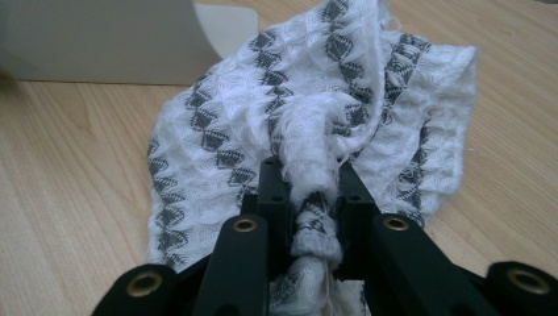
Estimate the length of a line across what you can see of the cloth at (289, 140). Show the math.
True size: about 12.3 cm
Endpoints: (182, 93), (438, 206)
Size in pixels = sqrt((438 - 182)^2 + (206 - 93)^2) = 280 px
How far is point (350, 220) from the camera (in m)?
0.076
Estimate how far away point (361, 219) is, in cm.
7.6
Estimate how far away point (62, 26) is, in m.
0.142
